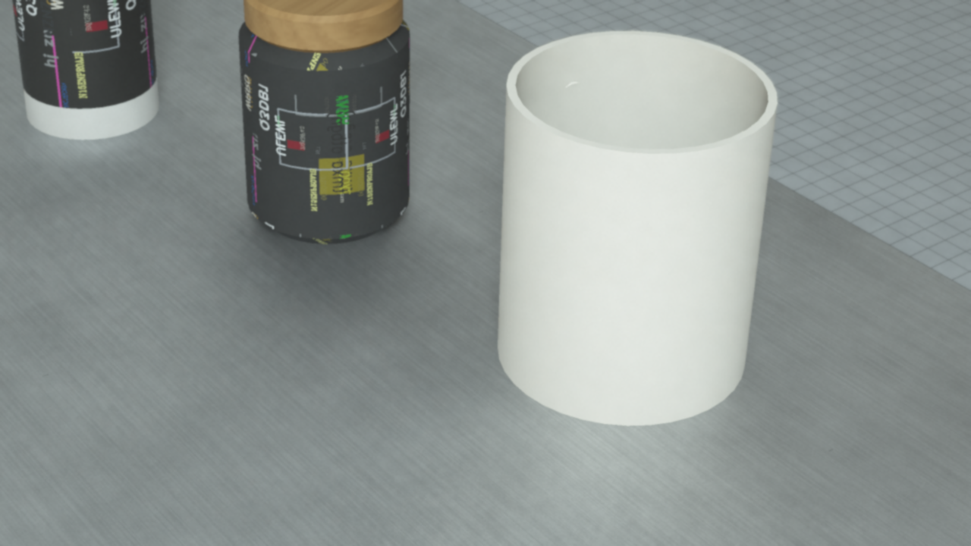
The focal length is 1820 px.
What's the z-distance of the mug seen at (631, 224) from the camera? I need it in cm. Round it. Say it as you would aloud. fifty-nine centimetres
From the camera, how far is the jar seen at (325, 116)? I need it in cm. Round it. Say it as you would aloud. sixty-nine centimetres
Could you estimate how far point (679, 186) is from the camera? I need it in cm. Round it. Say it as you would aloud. fifty-eight centimetres
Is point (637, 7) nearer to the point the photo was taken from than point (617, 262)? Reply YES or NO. NO
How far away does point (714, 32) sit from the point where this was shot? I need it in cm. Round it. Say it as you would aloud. two hundred forty centimetres
